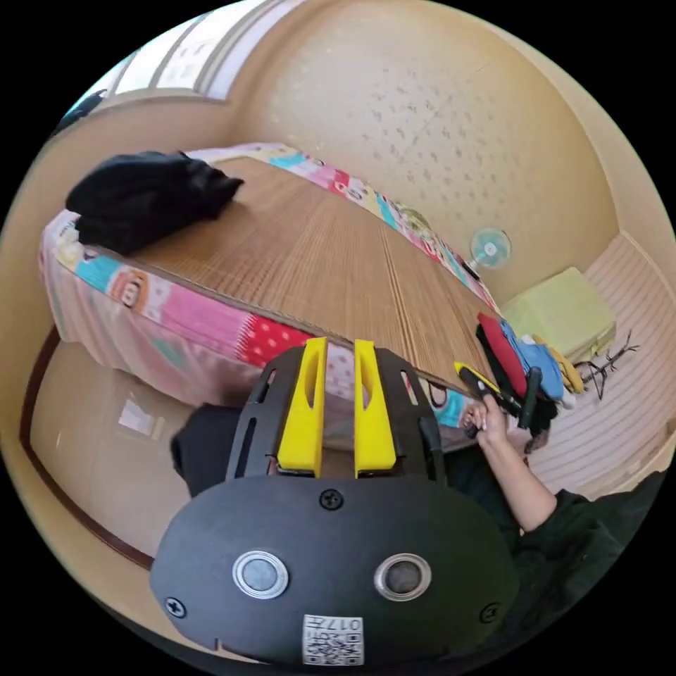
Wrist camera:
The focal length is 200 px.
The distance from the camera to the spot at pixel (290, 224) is 391 millimeters.
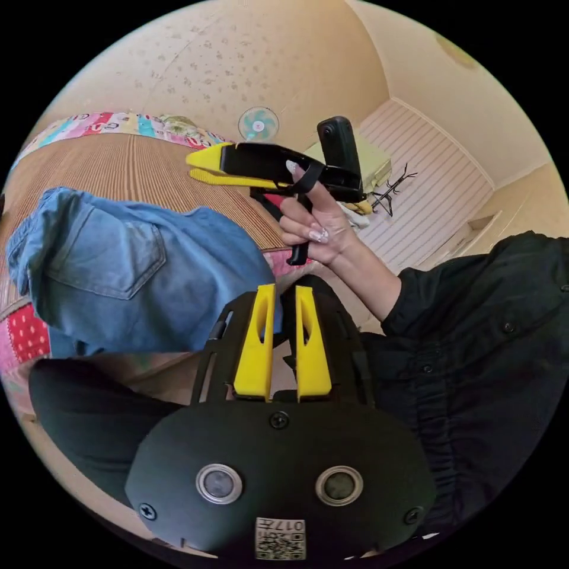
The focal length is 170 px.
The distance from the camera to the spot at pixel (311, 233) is 191 millimeters.
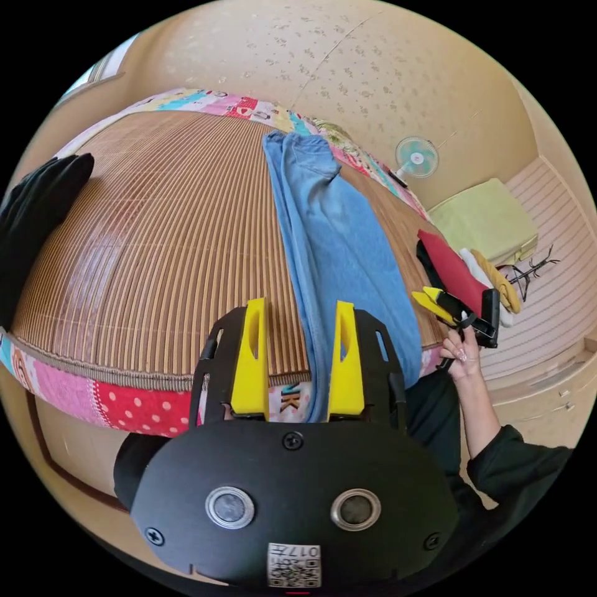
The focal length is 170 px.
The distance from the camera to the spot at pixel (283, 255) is 204 millimeters.
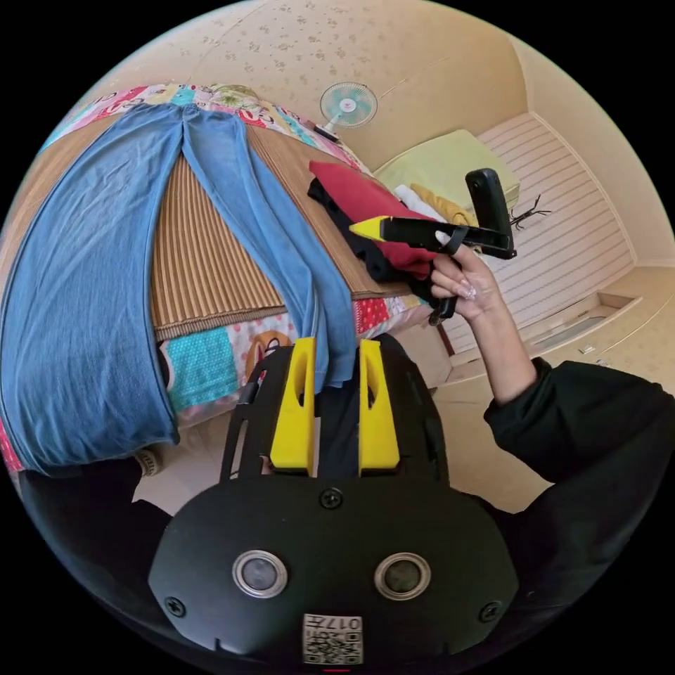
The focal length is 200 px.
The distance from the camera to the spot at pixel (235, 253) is 199 millimeters.
